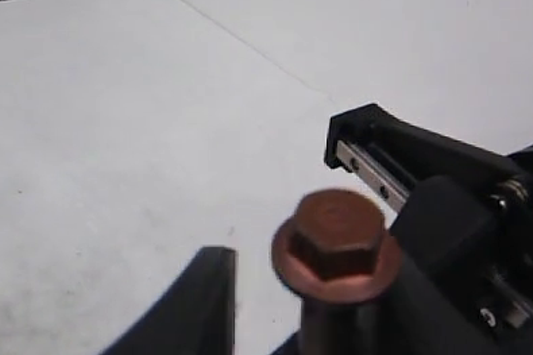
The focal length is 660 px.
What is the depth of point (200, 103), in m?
0.669
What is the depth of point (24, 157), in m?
0.499
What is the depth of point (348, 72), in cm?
77.0
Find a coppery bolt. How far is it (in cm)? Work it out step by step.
Pixel: (338, 227)
Edge pixels: (290, 235), (383, 235)
Size in pixels = 383 - 290 = 93 px
Actual size ≈ 1.3 cm
Depth = focal length · actual size / size in pixels = 660 · 1.3 / 93 = 9.2 cm
